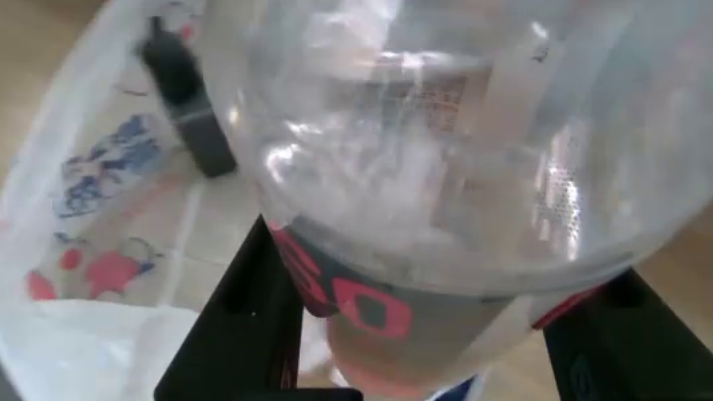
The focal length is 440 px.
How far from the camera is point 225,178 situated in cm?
38.5

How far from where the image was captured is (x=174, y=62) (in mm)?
305

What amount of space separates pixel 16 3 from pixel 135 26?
260 millimetres

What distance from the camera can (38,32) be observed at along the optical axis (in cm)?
44.0

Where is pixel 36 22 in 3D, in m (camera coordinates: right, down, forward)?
(-0.319, -0.178, 0.445)

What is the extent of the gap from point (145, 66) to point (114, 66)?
0.02m

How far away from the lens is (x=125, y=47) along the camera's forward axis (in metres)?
0.30

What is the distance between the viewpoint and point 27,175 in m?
0.31

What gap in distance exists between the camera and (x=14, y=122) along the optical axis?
0.40 m

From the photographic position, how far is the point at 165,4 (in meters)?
0.31

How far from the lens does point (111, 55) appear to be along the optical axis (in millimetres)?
300

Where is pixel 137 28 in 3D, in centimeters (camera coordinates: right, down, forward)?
(-14.9, -11.7, 30.1)

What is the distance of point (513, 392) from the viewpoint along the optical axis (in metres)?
0.35

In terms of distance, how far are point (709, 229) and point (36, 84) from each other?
0.66 m

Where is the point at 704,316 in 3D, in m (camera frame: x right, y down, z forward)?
(0.316, 0.105, 0.380)
